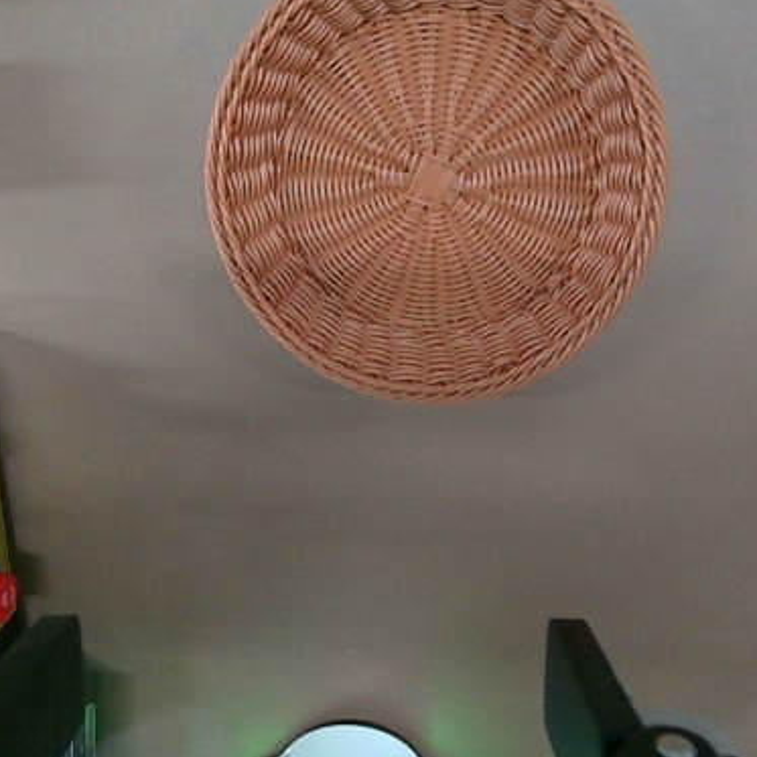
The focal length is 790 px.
* **the basket located at (435, 163) depth estimate:** 0.538 m.
* **lateral correction for the basket located at (435, 163):** Right 0.053 m.
* **the basket located at (435, 163) vertical displacement from gripper boresight, wrist camera:** Up 0.134 m.
